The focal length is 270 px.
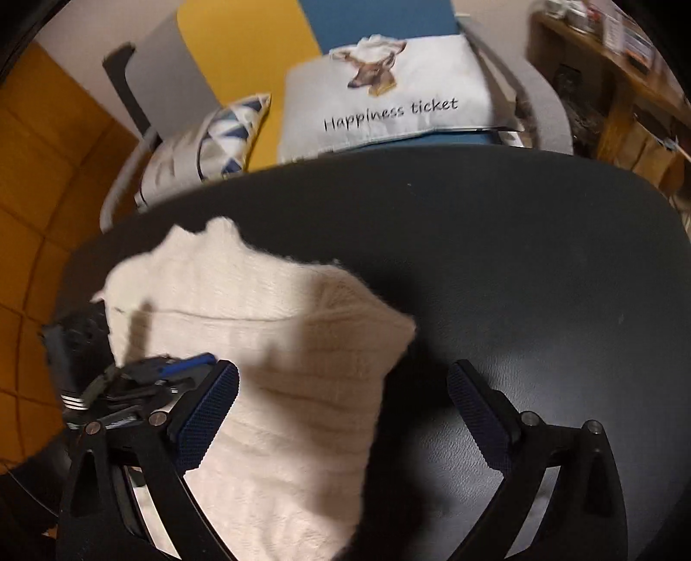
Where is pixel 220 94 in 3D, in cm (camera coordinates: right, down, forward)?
(-38.6, -62.4, 61.7)

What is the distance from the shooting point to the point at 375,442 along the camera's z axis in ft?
0.525

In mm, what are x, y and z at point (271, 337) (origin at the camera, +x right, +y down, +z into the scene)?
(-54, 38, 198)

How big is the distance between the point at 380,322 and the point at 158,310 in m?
0.261

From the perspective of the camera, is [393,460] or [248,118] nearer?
[393,460]

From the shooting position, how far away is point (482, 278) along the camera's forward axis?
0.572 feet

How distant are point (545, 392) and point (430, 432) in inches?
3.42

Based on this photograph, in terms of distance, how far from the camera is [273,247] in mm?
249

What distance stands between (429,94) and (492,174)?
1.084ft

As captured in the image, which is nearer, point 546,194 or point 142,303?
point 546,194

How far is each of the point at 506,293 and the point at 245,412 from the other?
0.218 meters

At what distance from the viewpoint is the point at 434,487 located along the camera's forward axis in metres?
0.134

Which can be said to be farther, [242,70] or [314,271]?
[242,70]

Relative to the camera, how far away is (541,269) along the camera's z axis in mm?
159

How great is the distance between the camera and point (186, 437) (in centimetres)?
6.5

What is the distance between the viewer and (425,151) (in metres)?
0.231

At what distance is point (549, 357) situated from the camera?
138 mm
